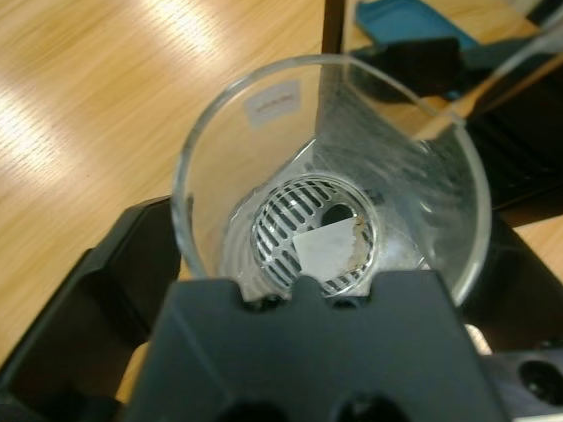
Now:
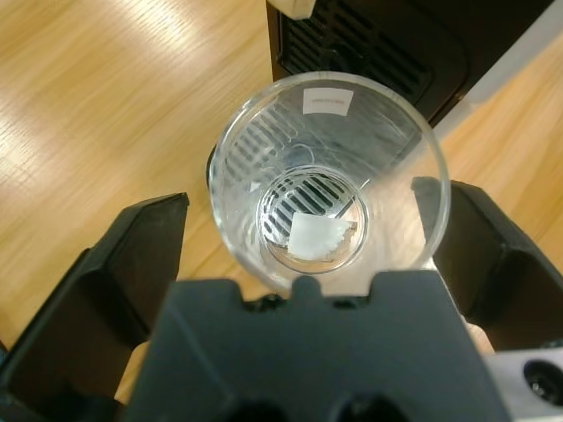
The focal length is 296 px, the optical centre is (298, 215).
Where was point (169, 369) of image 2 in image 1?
on the gripper
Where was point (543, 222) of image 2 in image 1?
out of view
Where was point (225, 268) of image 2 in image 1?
hidden
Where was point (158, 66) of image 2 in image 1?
[185, 99]
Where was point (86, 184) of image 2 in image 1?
[100, 229]
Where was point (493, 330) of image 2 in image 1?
on the gripper
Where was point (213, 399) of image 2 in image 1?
on the gripper
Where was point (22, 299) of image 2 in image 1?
hidden
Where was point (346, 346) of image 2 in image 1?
on the gripper
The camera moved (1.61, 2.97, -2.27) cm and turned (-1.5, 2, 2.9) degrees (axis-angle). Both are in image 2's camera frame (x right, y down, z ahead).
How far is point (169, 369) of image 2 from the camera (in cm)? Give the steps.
Match in image 1: it moves with the camera, so can't triangulate
Depth ≈ 4.4 cm
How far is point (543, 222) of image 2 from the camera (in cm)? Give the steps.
Match in image 1: out of view, so can't triangulate
Depth ≈ 20.2 cm
